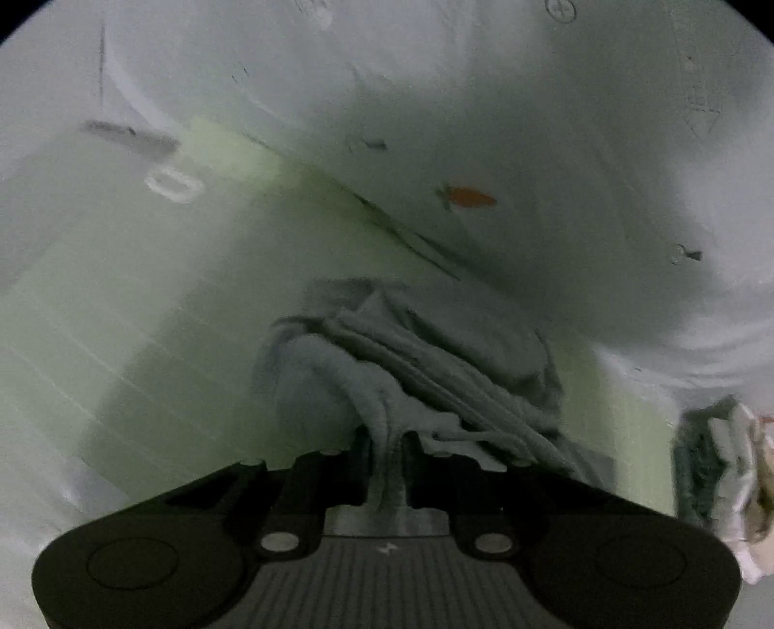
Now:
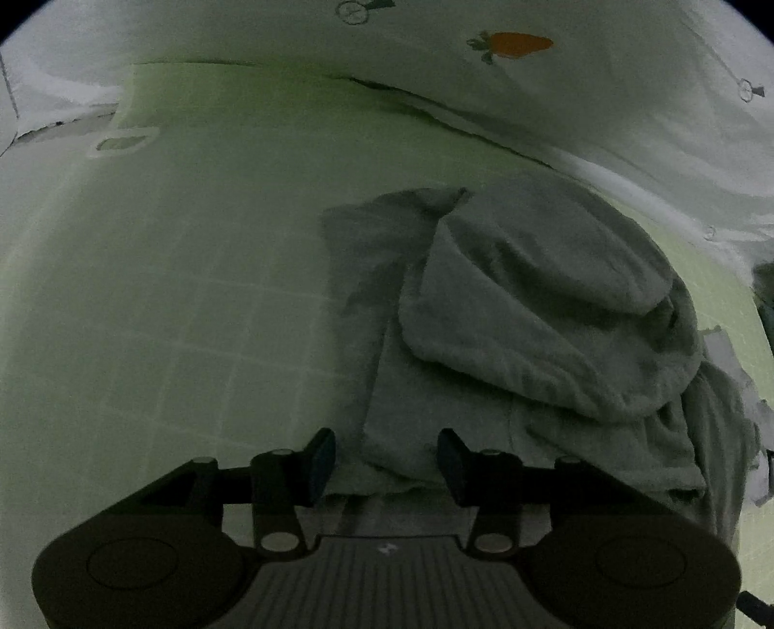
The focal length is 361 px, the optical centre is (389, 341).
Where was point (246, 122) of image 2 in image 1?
[264, 204]
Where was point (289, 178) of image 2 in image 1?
[276, 265]
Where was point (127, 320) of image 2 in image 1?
[148, 328]
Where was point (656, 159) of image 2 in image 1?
[577, 305]
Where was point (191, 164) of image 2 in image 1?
[216, 228]
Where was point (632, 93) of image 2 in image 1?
[559, 250]
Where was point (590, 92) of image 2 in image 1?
[523, 244]
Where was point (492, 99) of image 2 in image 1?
[446, 235]
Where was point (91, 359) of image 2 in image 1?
[119, 344]
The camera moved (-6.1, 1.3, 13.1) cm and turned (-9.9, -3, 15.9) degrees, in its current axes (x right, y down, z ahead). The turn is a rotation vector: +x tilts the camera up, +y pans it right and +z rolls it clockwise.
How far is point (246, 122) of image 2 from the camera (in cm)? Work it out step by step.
In image 1: (264, 204)
Lens distortion: too large to triangulate
Depth ~ 30.9 cm
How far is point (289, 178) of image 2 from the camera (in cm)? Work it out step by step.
In image 1: (276, 265)
Lens distortion: too large to triangulate
Depth ~ 27.4 cm
